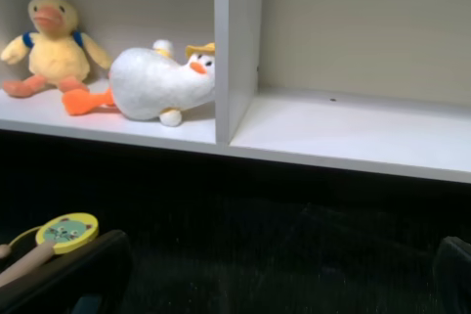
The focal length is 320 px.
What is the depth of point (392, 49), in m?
0.427
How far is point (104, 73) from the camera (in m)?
0.423
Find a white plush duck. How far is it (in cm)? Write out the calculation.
Position in the image: (159, 82)
Edge pixels: (136, 119), (141, 48)
Size in the image = sqrt((141 - 136)**2 + (119 - 48)**2) = 71 px
Physical size ~ 7.3 cm
Depth = focal length * physical size / size in the image = 320 * 7.3 / 71 = 32.9 cm
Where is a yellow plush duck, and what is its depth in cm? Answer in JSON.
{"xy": [46, 44], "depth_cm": 38.0}
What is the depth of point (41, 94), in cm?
37.9
